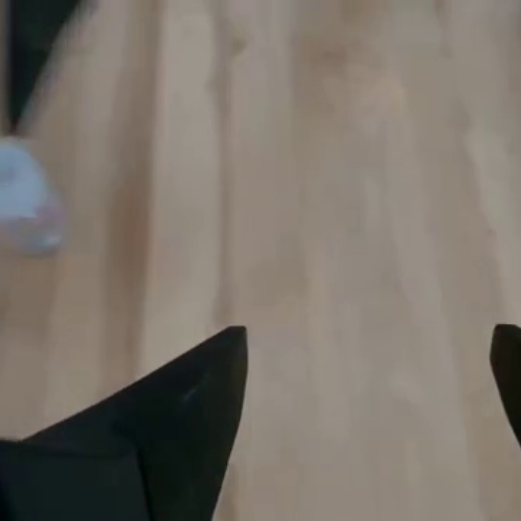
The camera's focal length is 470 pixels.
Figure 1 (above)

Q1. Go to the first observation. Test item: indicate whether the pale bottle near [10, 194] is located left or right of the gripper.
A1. left

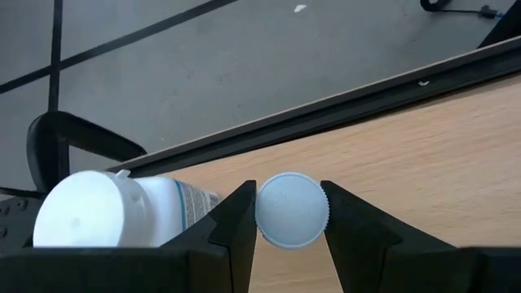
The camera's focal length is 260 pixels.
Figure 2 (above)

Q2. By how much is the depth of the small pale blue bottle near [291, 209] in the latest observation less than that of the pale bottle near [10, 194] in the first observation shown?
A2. 124 mm

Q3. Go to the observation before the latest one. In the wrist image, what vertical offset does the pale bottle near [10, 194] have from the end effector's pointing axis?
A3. 10 mm up

